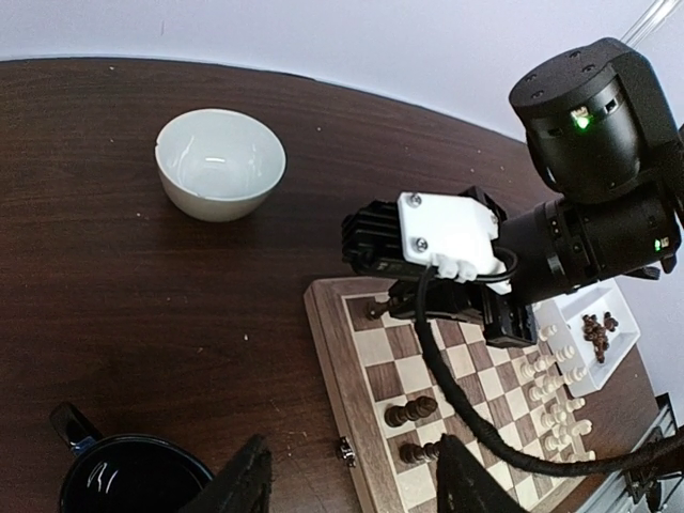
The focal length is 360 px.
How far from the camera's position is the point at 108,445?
13.5cm

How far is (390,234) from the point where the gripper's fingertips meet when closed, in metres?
0.107

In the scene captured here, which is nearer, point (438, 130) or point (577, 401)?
point (577, 401)

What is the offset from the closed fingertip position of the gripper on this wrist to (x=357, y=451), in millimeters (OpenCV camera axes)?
(3, 85, 153)

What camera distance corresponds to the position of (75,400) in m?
0.194

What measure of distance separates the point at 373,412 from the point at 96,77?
0.513 metres

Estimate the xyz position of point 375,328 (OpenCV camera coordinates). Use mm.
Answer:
(21, 53, 307)

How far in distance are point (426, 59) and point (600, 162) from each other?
0.558m

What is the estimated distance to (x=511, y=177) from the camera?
0.646 m

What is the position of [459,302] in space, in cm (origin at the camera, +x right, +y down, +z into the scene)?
(6.5, 2.2, 20.9)

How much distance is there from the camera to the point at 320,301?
299 millimetres

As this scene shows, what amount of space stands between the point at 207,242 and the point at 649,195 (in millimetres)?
330

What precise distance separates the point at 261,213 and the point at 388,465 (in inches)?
10.22

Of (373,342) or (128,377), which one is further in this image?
(373,342)

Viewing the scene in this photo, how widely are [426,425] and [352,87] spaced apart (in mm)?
547

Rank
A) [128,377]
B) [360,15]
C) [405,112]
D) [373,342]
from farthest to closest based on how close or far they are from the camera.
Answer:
[405,112], [360,15], [373,342], [128,377]

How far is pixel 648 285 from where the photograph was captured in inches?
23.73

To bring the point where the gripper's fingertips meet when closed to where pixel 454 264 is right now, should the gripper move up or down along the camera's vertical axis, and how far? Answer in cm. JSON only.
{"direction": "up", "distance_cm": 5.4}

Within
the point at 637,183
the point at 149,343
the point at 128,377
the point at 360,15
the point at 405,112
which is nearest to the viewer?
the point at 637,183

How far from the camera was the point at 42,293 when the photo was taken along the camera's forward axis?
0.709 ft

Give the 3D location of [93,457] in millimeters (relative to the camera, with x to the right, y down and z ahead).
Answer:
(-130, 96, 132)

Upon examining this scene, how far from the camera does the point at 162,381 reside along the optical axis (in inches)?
9.18

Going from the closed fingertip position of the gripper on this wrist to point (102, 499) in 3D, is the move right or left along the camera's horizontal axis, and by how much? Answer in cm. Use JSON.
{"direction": "left", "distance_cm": 15.7}

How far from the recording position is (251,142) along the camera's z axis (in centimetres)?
32.8

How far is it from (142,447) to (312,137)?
400 millimetres

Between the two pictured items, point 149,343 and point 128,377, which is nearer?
point 128,377

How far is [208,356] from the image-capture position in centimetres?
25.9
